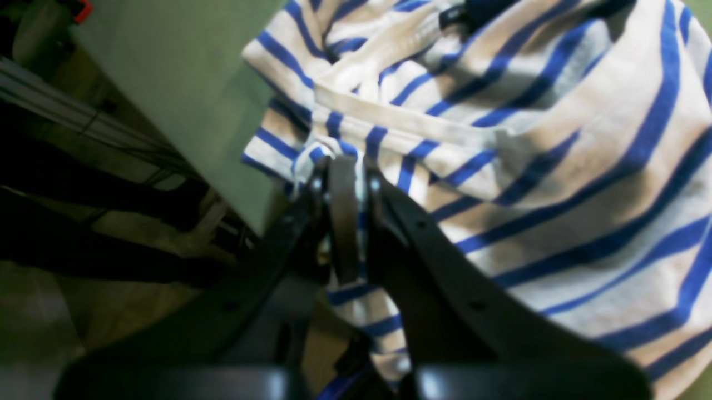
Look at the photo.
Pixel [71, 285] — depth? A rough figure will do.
Estimated at 53 inches.
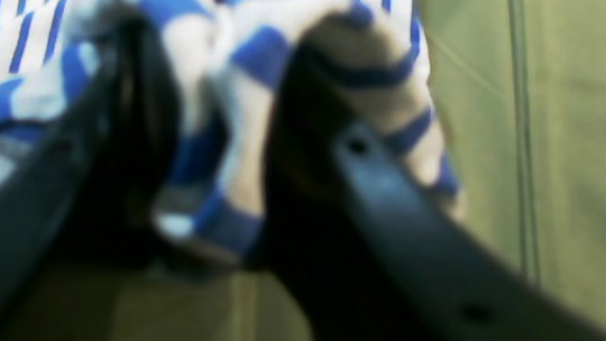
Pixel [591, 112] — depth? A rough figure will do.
Estimated at 13 inches.
